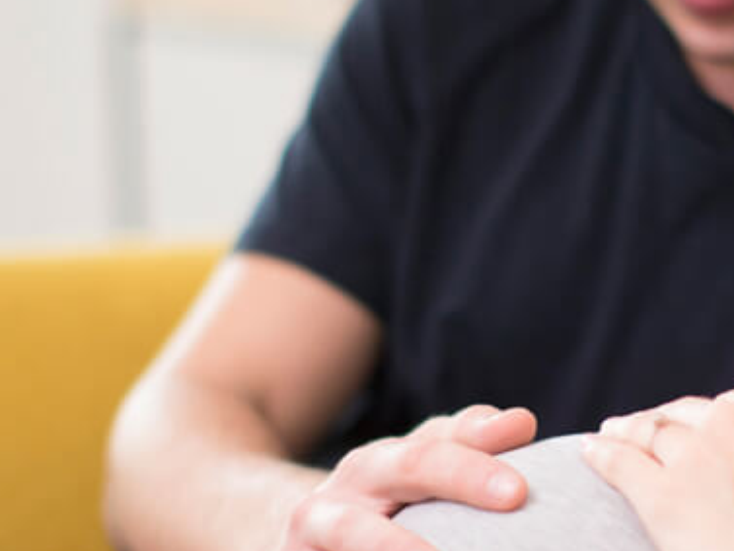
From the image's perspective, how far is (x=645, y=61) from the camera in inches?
51.8

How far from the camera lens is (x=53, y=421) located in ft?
4.88

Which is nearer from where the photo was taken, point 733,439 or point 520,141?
point 733,439

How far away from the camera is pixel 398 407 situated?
141 centimetres

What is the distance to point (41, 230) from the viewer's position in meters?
3.67

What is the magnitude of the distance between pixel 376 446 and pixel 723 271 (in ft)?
1.23

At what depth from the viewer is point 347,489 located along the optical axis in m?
0.94

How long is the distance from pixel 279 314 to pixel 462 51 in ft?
0.81

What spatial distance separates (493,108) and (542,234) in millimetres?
130

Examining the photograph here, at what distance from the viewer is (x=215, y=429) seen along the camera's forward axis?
4.24 ft

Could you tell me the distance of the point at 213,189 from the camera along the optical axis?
2.85 m

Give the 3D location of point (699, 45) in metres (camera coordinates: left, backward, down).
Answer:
(-0.24, -1.25, -0.16)

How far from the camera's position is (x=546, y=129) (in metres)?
1.33

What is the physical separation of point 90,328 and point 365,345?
253 mm

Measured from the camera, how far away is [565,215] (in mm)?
1289

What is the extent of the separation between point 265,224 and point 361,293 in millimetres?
96

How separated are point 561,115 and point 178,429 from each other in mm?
364

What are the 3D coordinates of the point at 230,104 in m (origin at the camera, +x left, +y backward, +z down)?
(0.20, -2.74, -0.26)

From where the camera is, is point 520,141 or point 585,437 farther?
point 520,141

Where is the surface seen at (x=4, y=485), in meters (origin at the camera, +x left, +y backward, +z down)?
(0.29, -1.47, 0.17)
